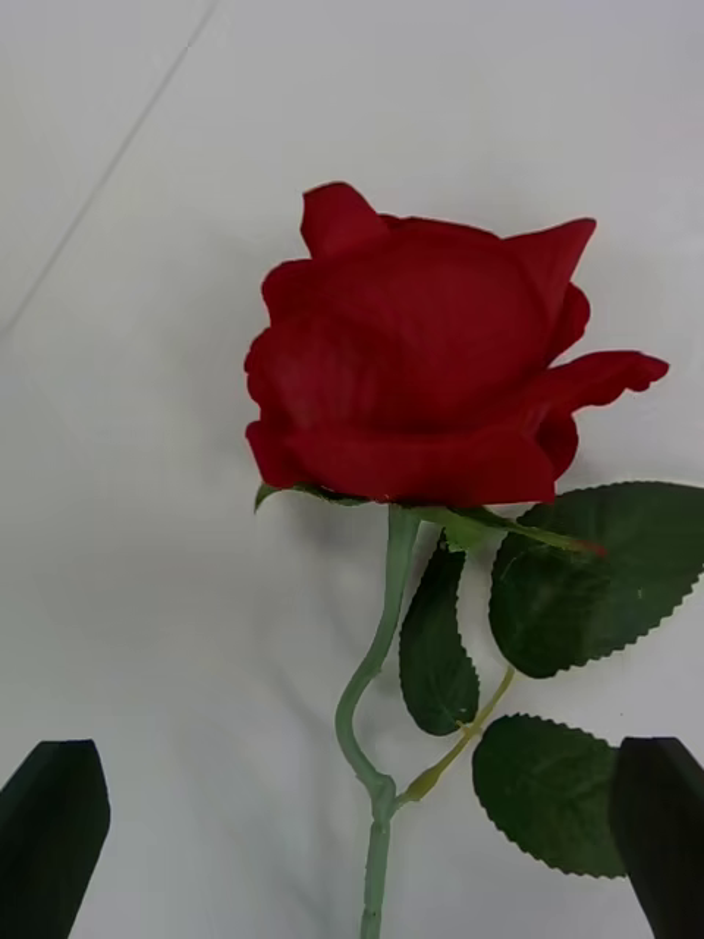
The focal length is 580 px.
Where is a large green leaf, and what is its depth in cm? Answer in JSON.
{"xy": [553, 794], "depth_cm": 12.9}
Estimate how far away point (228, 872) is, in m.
0.18
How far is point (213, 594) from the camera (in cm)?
17.4
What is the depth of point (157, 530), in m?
0.17
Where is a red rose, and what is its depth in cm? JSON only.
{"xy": [382, 360], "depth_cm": 10.5}
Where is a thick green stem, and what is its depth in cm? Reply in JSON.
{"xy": [402, 530], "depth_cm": 13.8}
